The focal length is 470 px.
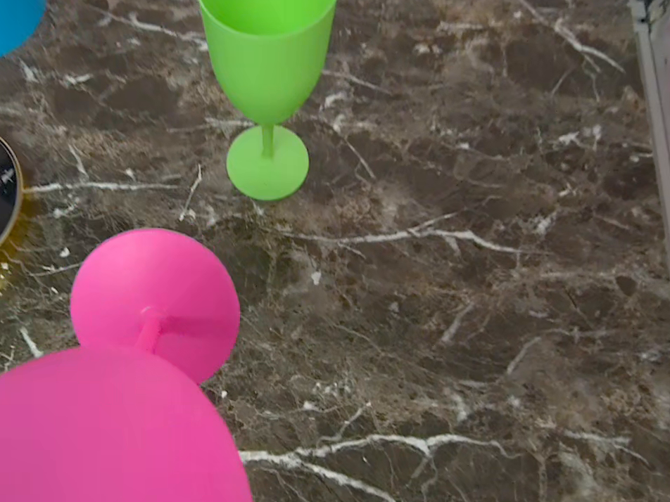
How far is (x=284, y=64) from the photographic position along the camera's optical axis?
295 mm

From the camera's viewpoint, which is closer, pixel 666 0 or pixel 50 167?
pixel 50 167

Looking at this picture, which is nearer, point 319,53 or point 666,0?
point 319,53

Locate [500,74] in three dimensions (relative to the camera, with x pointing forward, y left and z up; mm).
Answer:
(516, -152, 156)

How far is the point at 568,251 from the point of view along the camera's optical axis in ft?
1.46

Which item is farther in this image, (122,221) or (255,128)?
(255,128)

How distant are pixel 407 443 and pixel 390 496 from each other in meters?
0.04

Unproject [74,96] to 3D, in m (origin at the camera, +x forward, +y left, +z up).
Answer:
(0.442, 0.254, 0.141)

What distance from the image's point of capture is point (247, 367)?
14.24 inches

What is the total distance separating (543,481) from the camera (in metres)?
0.36

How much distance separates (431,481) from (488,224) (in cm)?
21.2

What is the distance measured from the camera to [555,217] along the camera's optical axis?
45.7cm

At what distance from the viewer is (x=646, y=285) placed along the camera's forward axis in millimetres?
442

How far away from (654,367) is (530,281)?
0.358ft

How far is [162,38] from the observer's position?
1.588 ft

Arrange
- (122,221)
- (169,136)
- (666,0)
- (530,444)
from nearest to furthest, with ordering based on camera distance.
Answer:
1. (530,444)
2. (122,221)
3. (169,136)
4. (666,0)

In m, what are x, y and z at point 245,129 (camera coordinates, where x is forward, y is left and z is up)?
(0.451, 0.087, 0.105)

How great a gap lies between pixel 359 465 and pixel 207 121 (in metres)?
0.32

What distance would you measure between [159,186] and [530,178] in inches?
13.13

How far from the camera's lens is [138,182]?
41.4cm

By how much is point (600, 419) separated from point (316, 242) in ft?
0.83

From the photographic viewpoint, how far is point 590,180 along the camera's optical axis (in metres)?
0.48

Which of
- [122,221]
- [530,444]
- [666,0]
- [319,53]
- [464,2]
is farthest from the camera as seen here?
[666,0]
